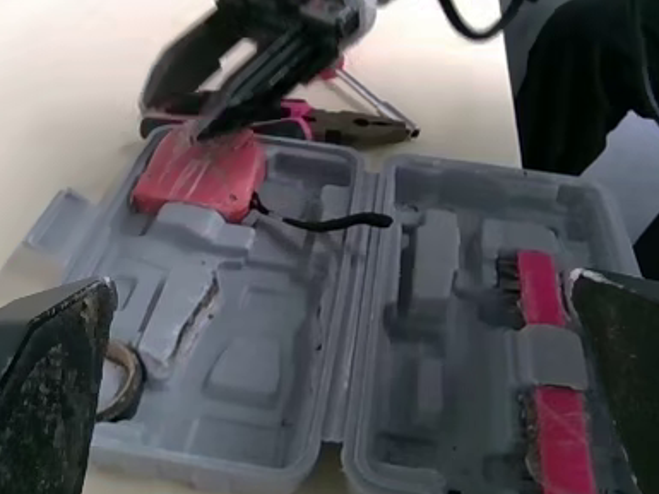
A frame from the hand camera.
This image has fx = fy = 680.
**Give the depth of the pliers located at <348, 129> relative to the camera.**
39.9 cm

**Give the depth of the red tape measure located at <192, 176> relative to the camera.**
33.5 cm

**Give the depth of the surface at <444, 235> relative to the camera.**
31.9 cm

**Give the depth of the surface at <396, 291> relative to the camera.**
29.5 cm

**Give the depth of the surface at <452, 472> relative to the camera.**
23.7 cm

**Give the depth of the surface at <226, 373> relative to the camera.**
26.1 cm

